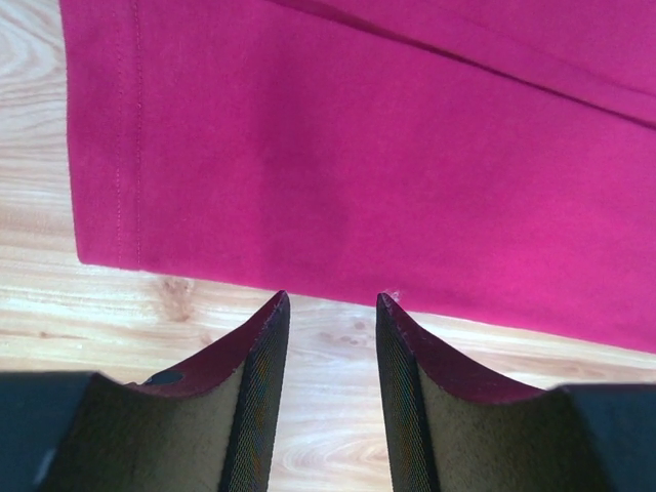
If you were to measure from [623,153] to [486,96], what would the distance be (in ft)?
0.234

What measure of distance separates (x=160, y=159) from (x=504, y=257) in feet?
0.529

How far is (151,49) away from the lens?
0.448 feet

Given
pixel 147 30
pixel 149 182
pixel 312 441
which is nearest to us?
pixel 147 30

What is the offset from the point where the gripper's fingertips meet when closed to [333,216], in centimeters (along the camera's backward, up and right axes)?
(-2.6, 3.4, 0.1)

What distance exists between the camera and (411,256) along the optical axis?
0.189 meters

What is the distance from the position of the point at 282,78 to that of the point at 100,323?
0.143m

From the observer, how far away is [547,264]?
7.85 inches

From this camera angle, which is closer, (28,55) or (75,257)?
(28,55)

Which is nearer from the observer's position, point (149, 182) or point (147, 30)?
point (147, 30)

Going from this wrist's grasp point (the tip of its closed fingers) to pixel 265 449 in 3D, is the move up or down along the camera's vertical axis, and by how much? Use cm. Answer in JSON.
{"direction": "down", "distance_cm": 2.9}

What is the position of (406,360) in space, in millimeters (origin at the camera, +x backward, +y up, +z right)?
(-87, -24, 15)

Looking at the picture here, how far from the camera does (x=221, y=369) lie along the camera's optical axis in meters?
0.078

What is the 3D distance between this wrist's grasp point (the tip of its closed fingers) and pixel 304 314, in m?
0.055

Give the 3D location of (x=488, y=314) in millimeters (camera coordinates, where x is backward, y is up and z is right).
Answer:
(-212, -35, 82)

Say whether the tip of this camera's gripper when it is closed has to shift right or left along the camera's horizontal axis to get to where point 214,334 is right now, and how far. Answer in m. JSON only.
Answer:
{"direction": "left", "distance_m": 0.060}

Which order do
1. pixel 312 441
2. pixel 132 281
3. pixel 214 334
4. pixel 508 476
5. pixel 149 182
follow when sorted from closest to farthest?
pixel 508 476 → pixel 149 182 → pixel 132 281 → pixel 214 334 → pixel 312 441

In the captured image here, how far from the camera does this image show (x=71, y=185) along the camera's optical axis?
0.507 ft

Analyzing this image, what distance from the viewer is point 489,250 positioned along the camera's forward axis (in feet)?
0.630

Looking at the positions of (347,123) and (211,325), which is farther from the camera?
(211,325)

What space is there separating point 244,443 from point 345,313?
13.1 cm

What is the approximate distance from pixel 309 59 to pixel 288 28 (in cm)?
1.2

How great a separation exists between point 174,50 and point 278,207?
0.225 ft

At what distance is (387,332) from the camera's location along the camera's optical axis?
115 millimetres

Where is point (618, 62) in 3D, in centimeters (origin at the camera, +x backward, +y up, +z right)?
(-15.4, 7.3, 11.0)

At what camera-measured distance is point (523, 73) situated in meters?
0.153

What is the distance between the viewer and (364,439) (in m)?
0.255
